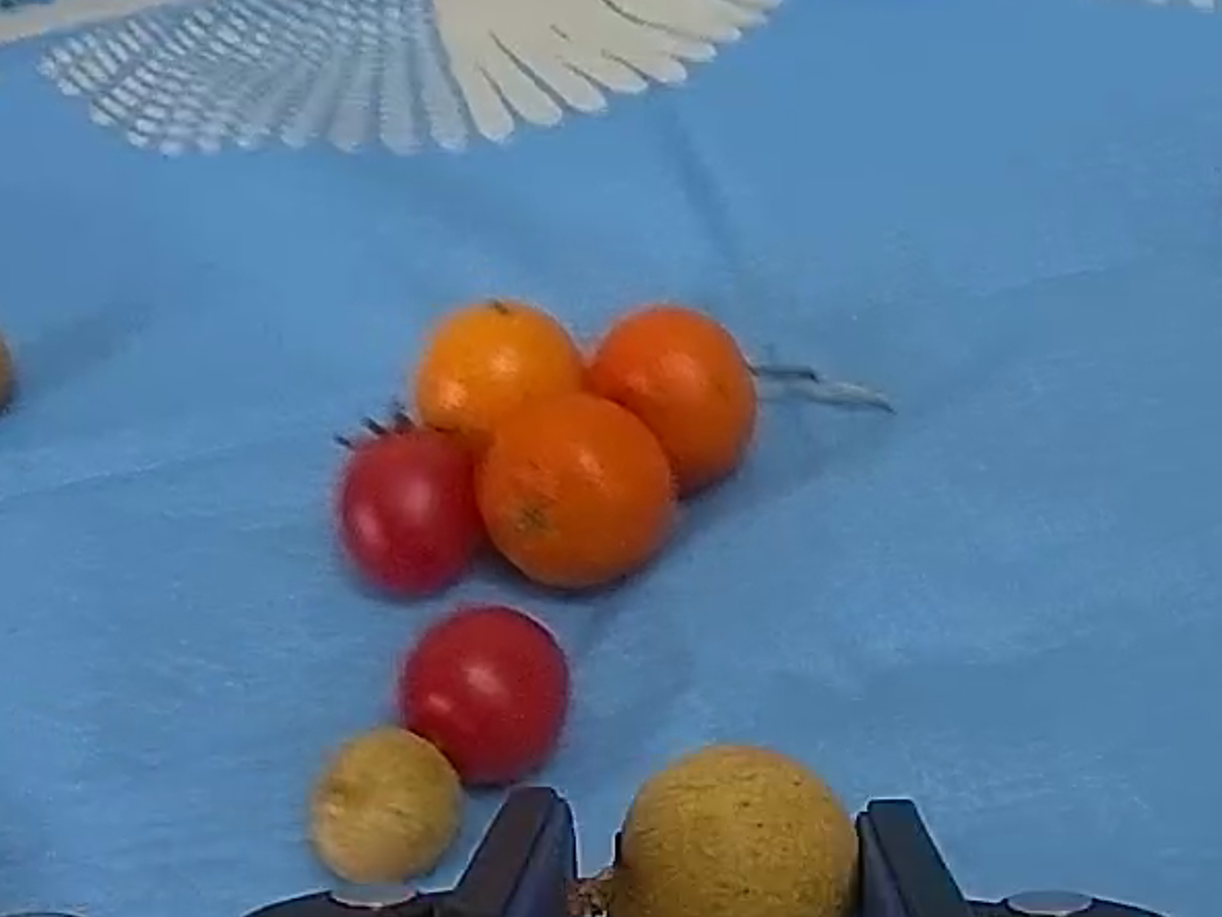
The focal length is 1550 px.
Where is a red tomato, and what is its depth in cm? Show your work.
Pixel: (486, 684)
Edge pixels: (428, 631), (550, 748)
Size in pixels = sqrt((550 - 428)**2 + (748 - 631)**2) = 169 px
True size ~ 2.9 cm
Distance from the camera = focal length * true size / size in pixels = 1550 * 2.9 / 169 = 26.6 cm
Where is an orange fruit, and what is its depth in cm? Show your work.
Pixel: (579, 488)
Edge pixels: (532, 406), (618, 578)
Size in pixels = sqrt((618 - 532)**2 + (578 - 406)**2) = 192 px
True size ~ 3.7 cm
Distance from the camera = focal length * true size / size in pixels = 1550 * 3.7 / 192 = 29.9 cm
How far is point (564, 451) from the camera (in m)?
0.290
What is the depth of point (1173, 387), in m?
0.323
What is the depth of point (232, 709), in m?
0.280
